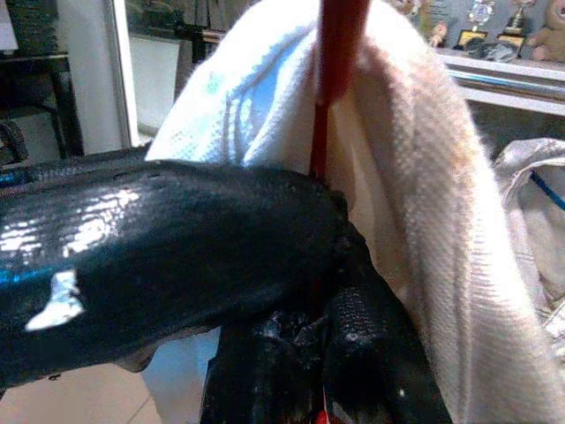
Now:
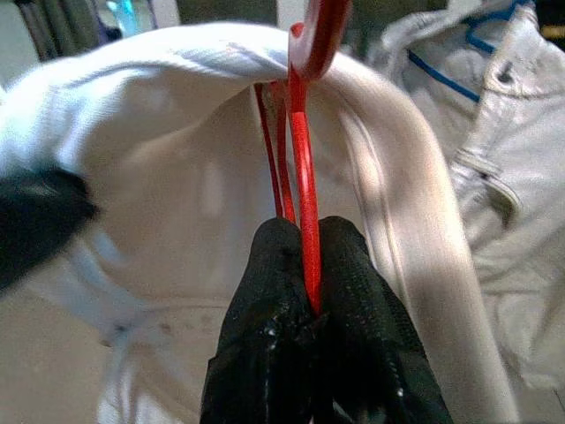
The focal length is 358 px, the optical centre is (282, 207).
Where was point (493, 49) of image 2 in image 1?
out of view
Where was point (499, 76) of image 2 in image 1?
out of view
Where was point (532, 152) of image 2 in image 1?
out of view
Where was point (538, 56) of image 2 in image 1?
out of view
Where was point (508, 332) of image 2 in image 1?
out of view
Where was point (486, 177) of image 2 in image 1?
out of view
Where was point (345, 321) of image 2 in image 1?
on the gripper
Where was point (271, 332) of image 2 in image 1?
on the gripper
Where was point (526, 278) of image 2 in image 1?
out of view
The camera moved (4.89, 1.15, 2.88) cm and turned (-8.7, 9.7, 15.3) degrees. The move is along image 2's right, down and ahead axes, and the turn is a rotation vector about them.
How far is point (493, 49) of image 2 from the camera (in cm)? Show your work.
Same point in image 1: out of view, so can't triangulate
Estimated depth ~ 40.7 cm
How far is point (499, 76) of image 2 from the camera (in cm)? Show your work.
Same point in image 1: out of view, so can't triangulate
Estimated depth ~ 38.3 cm
